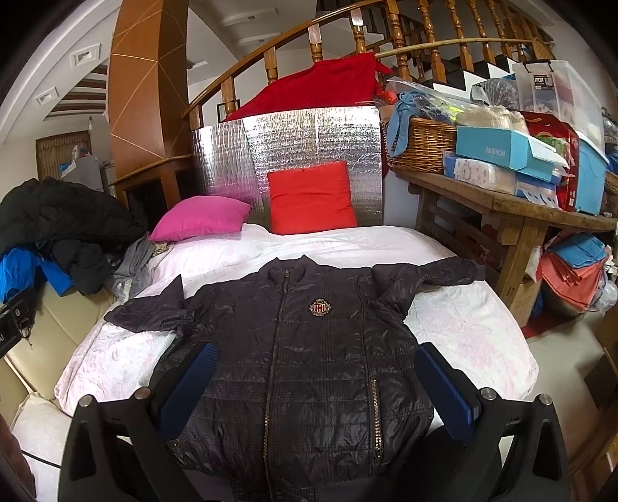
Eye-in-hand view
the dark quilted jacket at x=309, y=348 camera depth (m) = 0.421
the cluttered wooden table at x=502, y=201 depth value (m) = 0.429
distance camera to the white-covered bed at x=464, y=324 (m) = 0.435
